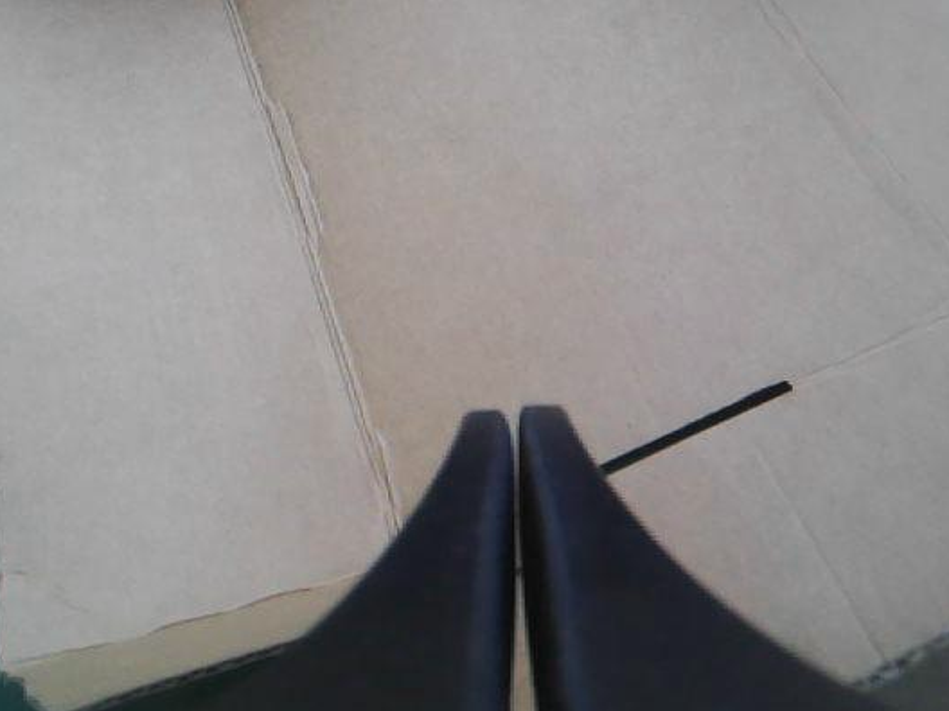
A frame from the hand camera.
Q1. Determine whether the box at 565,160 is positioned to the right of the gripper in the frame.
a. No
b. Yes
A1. b

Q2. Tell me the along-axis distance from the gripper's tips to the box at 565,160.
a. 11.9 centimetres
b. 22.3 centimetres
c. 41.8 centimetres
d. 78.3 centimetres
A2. b

